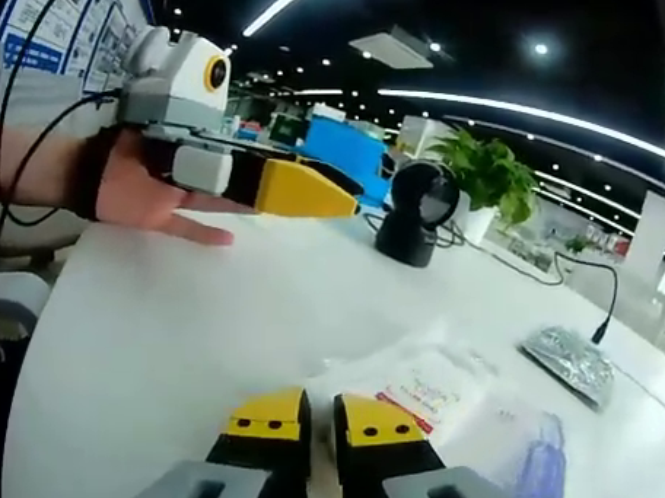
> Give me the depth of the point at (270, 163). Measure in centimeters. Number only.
14.6
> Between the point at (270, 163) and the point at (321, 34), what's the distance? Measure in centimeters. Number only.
513.3
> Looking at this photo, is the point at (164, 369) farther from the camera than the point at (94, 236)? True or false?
False.
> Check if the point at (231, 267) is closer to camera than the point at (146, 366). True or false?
False.
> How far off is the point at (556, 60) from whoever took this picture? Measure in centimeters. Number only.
221.3
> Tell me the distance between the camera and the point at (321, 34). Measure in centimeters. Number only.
402.9
